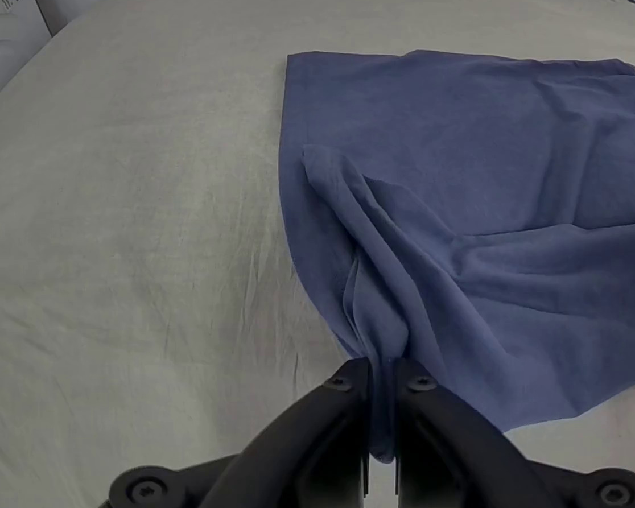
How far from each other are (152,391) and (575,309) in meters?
0.270

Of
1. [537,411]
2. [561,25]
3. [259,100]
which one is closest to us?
[537,411]

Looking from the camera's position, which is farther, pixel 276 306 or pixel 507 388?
pixel 276 306

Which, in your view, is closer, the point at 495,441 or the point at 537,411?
the point at 495,441

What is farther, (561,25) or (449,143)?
(561,25)

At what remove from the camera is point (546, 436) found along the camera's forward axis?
135 millimetres

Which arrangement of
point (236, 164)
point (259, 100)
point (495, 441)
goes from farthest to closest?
point (259, 100)
point (236, 164)
point (495, 441)

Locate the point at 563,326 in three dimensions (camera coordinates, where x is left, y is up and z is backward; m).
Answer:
(-0.147, -0.049, -0.155)

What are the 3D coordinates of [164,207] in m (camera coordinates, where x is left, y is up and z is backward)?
(0.118, 0.032, -0.230)

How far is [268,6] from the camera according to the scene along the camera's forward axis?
1.271ft

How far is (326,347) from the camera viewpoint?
0.178 metres

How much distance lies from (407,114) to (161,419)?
282 mm

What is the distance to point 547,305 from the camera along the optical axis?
0.533ft

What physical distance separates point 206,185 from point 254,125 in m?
0.068

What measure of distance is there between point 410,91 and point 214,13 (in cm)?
36.3

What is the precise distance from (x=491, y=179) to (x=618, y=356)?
157 millimetres

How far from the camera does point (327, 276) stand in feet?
0.595

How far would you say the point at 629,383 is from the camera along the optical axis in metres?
0.131

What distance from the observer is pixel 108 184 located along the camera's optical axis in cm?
24.8

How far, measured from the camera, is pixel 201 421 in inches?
6.56

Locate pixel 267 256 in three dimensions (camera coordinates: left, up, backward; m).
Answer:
(0.032, -0.002, -0.205)

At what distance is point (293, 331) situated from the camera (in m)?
0.184

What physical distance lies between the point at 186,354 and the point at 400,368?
13.7 cm
